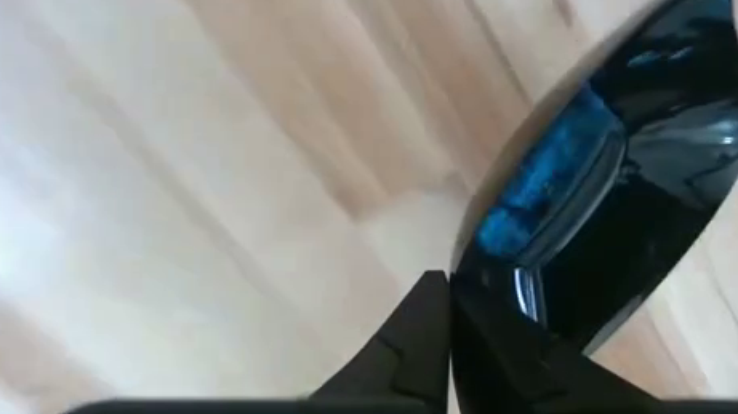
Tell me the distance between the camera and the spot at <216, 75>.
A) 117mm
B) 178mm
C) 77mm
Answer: B) 178mm
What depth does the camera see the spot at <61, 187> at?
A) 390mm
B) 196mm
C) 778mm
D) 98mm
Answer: B) 196mm
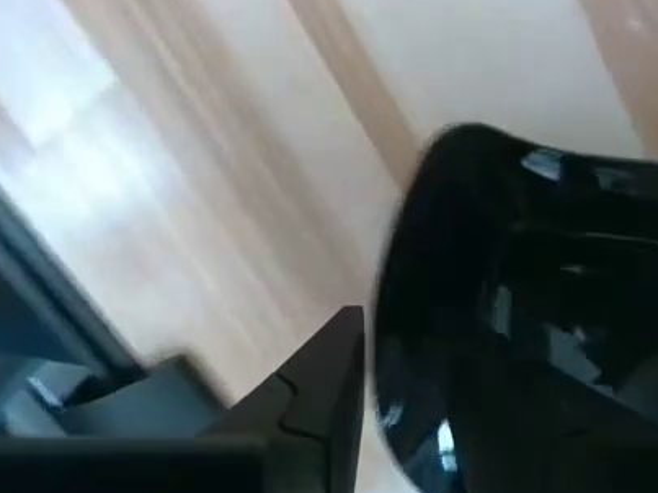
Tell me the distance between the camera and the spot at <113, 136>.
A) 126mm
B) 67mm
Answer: A) 126mm
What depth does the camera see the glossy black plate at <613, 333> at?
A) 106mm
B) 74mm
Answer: A) 106mm
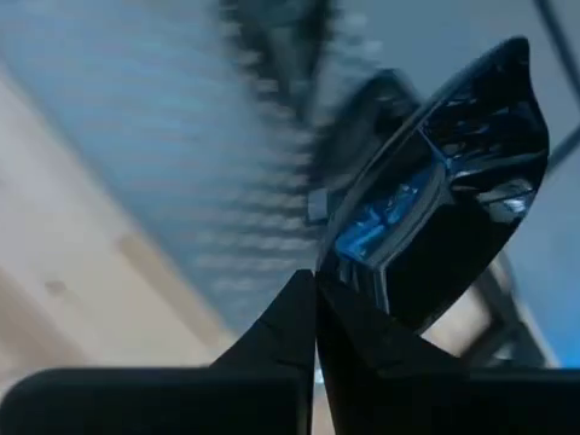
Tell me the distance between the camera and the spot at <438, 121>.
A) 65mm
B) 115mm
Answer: B) 115mm
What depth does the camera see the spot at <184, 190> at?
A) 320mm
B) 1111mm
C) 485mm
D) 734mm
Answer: A) 320mm
